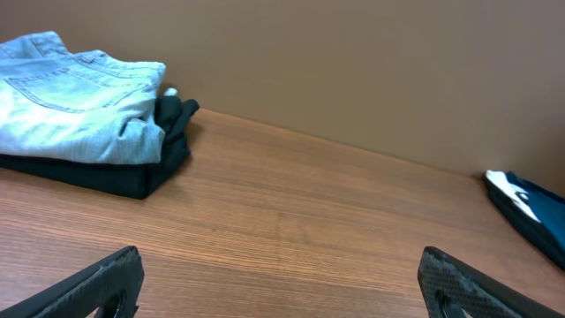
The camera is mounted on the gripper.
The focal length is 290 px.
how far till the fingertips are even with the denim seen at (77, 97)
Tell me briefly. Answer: The approach-axis offset between the TCP and the denim seen at (77, 97) is 30.0 cm.
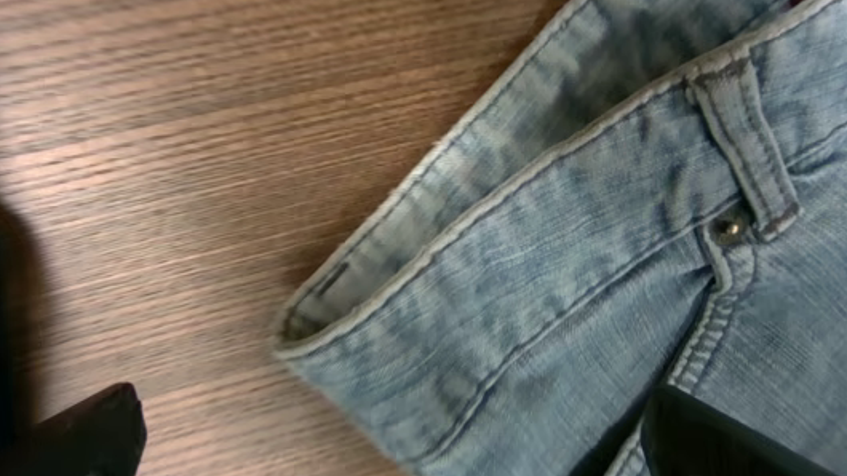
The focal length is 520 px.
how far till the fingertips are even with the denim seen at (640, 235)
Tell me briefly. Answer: The approach-axis offset between the TCP and the denim seen at (640, 235) is 5.7 cm.
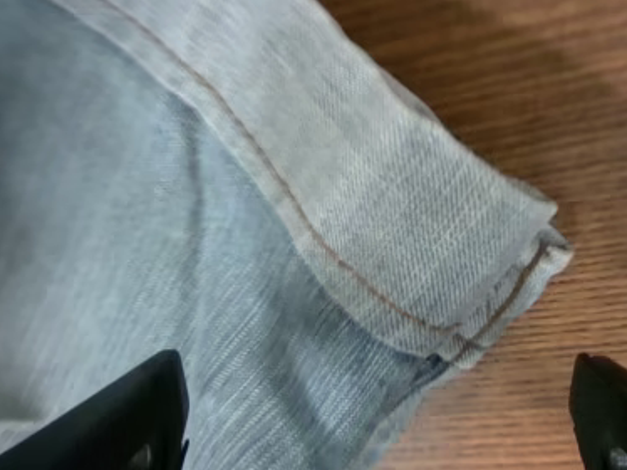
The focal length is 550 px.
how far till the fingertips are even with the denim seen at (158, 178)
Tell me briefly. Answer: The approach-axis offset between the TCP and the denim seen at (158, 178) is 5.9 cm.
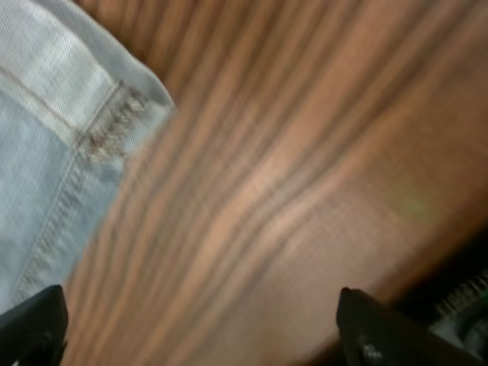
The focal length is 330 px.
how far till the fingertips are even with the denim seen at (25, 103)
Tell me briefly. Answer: The approach-axis offset between the TCP and the denim seen at (25, 103) is 4.5 cm.
